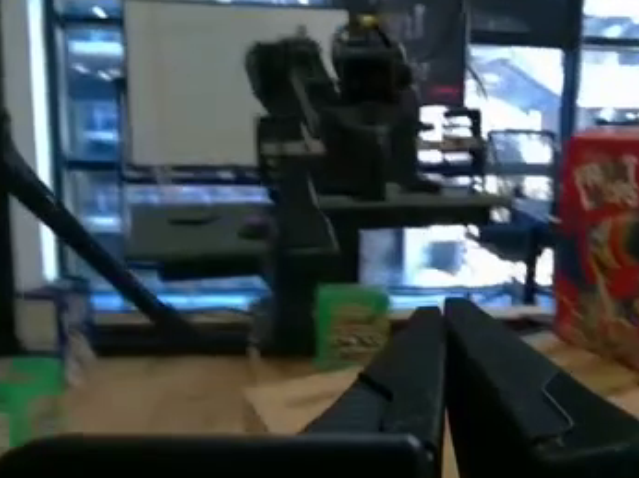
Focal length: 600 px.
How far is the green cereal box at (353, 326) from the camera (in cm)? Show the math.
Actual size ≈ 7.7 cm
Edges: (316, 326), (388, 326)
Size in the image = 388 - 316 = 72 px
Depth = focal length * actual size / size in the image = 600 * 7.7 / 72 = 64.2 cm
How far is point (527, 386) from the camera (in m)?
0.070
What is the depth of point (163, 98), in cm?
288.0
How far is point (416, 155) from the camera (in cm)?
47.7
